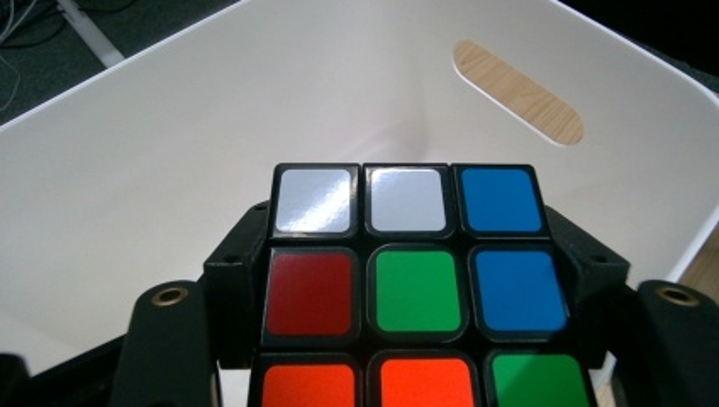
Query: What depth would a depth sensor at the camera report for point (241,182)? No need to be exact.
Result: It's about 228 millimeters away.
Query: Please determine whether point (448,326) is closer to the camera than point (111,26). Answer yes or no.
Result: yes
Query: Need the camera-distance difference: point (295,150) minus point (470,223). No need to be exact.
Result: by 161 millimeters
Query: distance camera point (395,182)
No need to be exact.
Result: It's 88 millimeters away.
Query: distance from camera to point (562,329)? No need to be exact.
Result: Looks like 70 millimeters.
